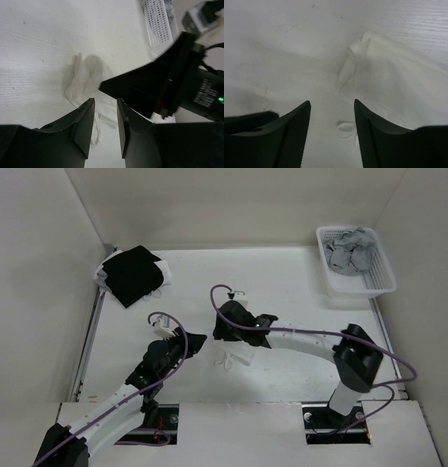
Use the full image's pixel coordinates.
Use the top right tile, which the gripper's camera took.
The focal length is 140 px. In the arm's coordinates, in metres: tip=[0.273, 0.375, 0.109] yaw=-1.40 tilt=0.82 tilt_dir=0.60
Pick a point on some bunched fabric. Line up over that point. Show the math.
Bunched fabric: at (392, 77)
Spot straight below the gripper: (354, 89)
Error right in the picture ≈ 0.057 m
Error up in the picture ≈ 0.022 m
Picture right, in the arm's axes = (cos(yaw), sin(yaw)) = (cos(-1.40), sin(-1.40)) = (0.170, -0.985)
Picture up, in the arm's axes = (-sin(yaw), cos(yaw)) = (0.985, 0.170)
Move = error right × picture right + error up × picture up = 0.057 × (0.170, -0.985) + 0.022 × (0.985, 0.170) = (0.031, -0.052) m
Goal = tip + move = (0.273, 0.375) + (0.031, -0.052) = (0.304, 0.323) m
Distance to move = √(0.031² + (-0.052)²) = 0.061 m
Lined up to begin with (within 0.02 m)? 0.061 ≥ 0.02, so no
